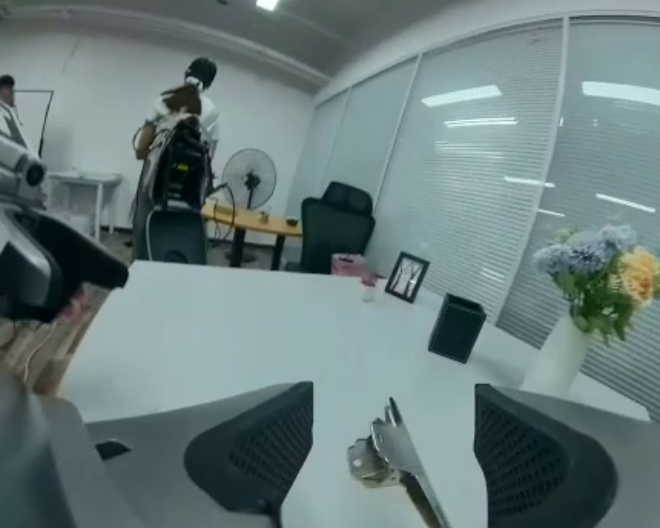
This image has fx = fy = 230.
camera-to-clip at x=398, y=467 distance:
16.1 cm
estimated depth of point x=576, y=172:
55.1 cm
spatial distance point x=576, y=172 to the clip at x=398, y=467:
111.2 cm
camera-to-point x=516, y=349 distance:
49.4 cm
